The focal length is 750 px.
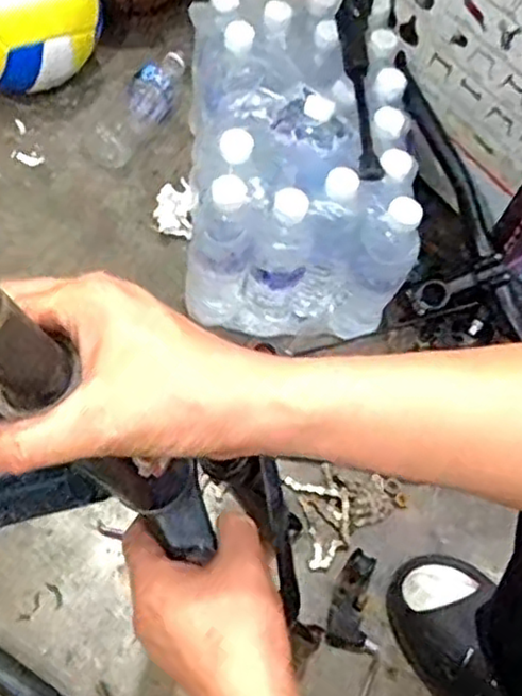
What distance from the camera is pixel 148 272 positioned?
0.989 m

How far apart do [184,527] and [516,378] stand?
219mm

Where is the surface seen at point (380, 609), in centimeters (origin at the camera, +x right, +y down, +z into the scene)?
(12.3, 27.3, 77.8)

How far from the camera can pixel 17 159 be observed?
99.2cm

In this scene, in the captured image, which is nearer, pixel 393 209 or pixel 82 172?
pixel 393 209

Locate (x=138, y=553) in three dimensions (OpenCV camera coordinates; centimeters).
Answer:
(-7.1, 11.8, 42.3)

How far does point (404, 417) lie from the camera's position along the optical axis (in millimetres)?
305

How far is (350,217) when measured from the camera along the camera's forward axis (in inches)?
29.78

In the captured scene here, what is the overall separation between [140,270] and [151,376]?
2.313 ft

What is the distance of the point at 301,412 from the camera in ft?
1.006

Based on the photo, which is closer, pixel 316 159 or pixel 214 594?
pixel 214 594

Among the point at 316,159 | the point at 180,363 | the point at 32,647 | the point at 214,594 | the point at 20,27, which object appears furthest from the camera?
the point at 20,27

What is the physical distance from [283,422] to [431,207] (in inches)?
32.50

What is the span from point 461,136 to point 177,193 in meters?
0.357

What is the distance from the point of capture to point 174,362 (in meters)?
0.305

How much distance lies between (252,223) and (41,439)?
1.678 ft

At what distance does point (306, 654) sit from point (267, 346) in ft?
1.187

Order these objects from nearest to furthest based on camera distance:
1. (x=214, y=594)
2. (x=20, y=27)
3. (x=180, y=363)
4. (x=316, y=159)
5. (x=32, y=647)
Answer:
(x=180, y=363)
(x=214, y=594)
(x=32, y=647)
(x=316, y=159)
(x=20, y=27)

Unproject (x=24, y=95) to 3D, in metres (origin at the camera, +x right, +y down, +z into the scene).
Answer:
(-0.327, -0.348, 1.035)

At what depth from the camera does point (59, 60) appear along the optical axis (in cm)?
95.7

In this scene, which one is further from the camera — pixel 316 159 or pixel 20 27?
pixel 20 27

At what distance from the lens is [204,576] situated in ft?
1.311

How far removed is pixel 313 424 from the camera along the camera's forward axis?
30.8 centimetres
